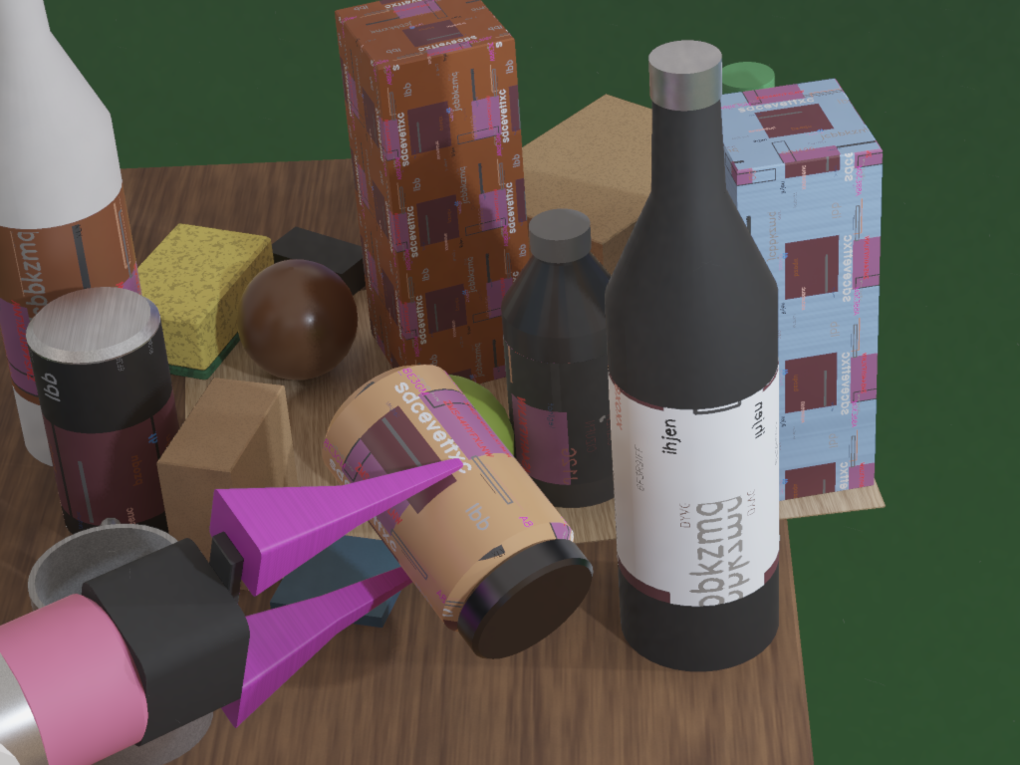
Tell me how far into the scene the bottle at pixel (693, 394) sits, measured from the camera.
Options: 1.5 m | 1.1 m
1.1 m
hey which is further back, pixel (256, 761) or the sponge at pixel (201, 292)
Options: pixel (256, 761) | the sponge at pixel (201, 292)
the sponge at pixel (201, 292)
In this picture, how far from the camera is the can at pixel (105, 404)?
Options: 0.8 m | 1.2 m
1.2 m
Estimate the camera's range to the jar at pixel (464, 518).
Options: 1.0 m | 1.9 m
1.0 m
distance from camera to pixel (63, 275)?
Options: 0.5 m | 0.3 m | 1.2 m | 0.8 m
1.2 m
How far off is pixel (388, 526) from whoever took this picture?
Options: 1.0 m | 1.6 m | 0.5 m | 0.7 m
1.0 m
